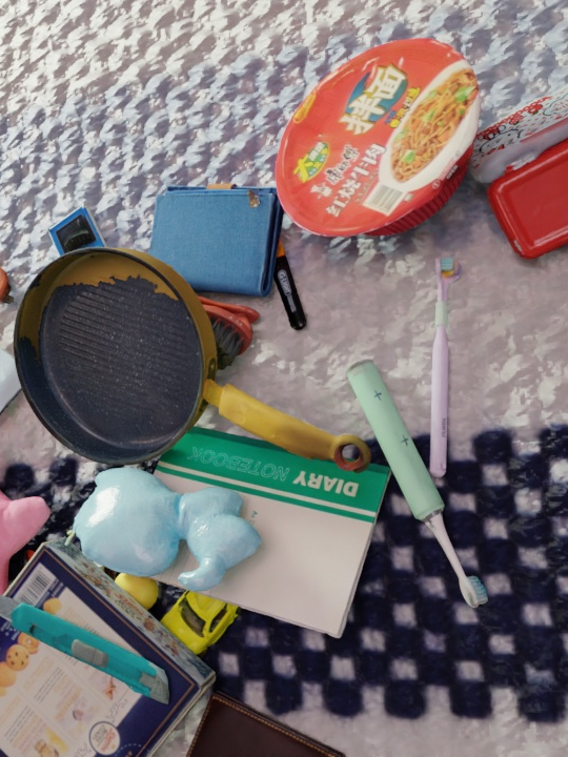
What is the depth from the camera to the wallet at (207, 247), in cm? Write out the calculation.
Edges: (150, 240), (279, 239)
True size across the view ≈ 12.2 cm
Apparent size = √((279 − 150)² + (240 − 239)²) = 129 px
Focal length ≈ 970 px
Depth = focal length × true size / apparent size = 970 × 12.2 / 129 = 91.7 cm
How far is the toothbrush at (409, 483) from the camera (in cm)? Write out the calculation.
Edges: (356, 362), (476, 607)
True size across the view ≈ 22.3 cm
Apparent size = √((476 − 356)² + (607 − 362)²) = 273 px
Depth = focal length × true size / apparent size = 970 × 22.3 / 273 = 79.2 cm
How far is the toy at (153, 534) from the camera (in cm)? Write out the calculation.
Edges: (81, 506), (256, 550)
True size across the view ≈ 15.3 cm
Apparent size = √((256 − 81)² + (550 − 506)²) = 180 px
Depth = focal length × true size / apparent size = 970 × 15.3 / 180 = 82.5 cm
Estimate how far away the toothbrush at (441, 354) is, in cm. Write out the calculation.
Edges: (447, 257), (437, 478)
True size across the view ≈ 18.6 cm
Apparent size = √((447 − 437)² + (478 − 257)²) = 221 px
Depth = focal length × true size / apparent size = 970 × 18.6 / 221 = 81.6 cm
